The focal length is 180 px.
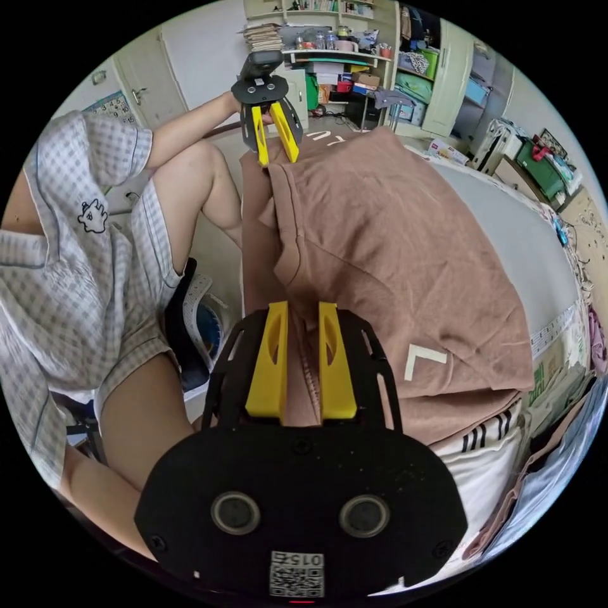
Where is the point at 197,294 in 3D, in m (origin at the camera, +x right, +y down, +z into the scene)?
(-0.318, -0.042, 0.497)

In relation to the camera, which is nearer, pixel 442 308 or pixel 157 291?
pixel 442 308

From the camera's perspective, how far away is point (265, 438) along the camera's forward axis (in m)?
0.05

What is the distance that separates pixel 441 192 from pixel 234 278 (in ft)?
3.05

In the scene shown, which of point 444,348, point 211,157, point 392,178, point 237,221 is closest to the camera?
point 444,348

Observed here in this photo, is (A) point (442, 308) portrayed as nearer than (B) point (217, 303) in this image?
Yes

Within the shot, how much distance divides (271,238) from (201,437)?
0.789ft

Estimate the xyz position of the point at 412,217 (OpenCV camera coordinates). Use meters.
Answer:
(0.180, -0.145, 0.235)

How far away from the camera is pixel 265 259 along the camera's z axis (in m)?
0.23

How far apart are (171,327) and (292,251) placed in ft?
1.46

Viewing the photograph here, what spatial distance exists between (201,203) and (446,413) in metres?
0.71

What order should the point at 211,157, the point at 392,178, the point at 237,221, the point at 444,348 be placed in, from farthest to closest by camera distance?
the point at 237,221, the point at 211,157, the point at 392,178, the point at 444,348

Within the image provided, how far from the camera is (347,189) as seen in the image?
9.70 inches

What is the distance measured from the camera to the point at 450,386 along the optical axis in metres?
0.17

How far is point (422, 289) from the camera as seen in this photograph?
0.652ft

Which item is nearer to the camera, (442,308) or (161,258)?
(442,308)

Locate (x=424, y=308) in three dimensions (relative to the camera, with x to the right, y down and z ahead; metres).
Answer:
(0.152, 0.000, 0.192)

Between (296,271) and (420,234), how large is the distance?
0.20 m

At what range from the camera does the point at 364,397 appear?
0.206 feet

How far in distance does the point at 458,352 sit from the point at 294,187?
33.2 centimetres

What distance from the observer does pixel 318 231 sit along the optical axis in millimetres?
217

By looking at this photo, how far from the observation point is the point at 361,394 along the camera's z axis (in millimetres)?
64

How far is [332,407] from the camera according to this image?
60mm
